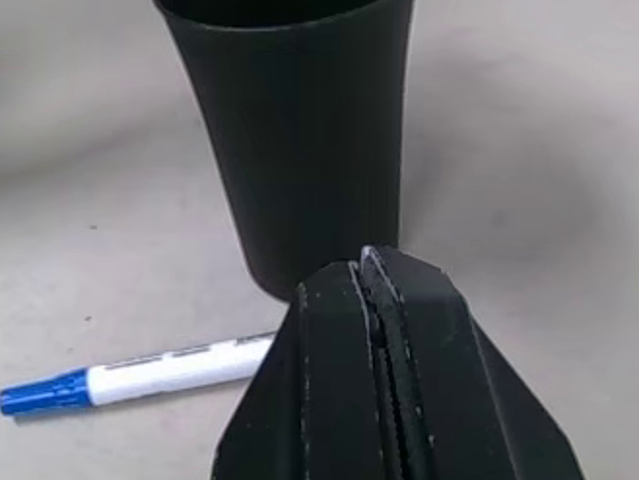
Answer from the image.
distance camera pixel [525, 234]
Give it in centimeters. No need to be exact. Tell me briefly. Pixel [525, 234] has a depth from the camera of 31 cm.
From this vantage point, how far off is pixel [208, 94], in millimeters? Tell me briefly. The estimated depth of pixel [208, 94] from the camera is 245 mm.
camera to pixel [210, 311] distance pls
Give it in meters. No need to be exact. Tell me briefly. The camera is separated from pixel [210, 311] by 0.29 m.
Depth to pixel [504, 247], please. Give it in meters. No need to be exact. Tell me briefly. Pixel [504, 247] appears at a camera distance of 0.30 m.
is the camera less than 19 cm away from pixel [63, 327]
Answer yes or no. No
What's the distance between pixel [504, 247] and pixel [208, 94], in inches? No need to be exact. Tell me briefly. A straight line from pixel [504, 247] to pixel [208, 94] would be 5 in long.
